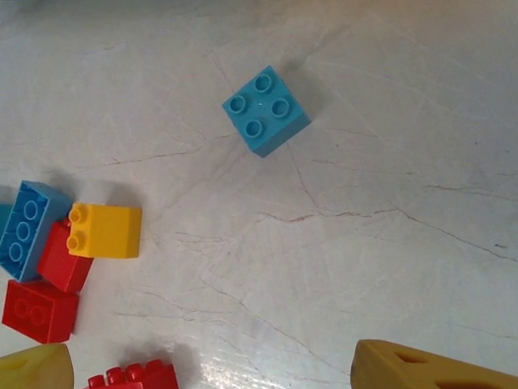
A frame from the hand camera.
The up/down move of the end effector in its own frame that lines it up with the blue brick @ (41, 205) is 0.036 metres down.
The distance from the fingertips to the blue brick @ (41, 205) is 0.207 metres.
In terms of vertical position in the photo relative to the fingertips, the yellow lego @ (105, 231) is further up.
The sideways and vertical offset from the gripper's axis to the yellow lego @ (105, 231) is 0.062 metres left and 0.037 metres down.
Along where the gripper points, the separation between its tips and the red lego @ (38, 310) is 0.136 metres.
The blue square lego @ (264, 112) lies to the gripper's right.
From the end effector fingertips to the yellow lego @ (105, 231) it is 0.154 metres.
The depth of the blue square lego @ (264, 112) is 0.192 metres.
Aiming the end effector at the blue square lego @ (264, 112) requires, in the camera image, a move up.
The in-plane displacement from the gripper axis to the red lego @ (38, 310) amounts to 0.113 metres left and 0.097 metres down.
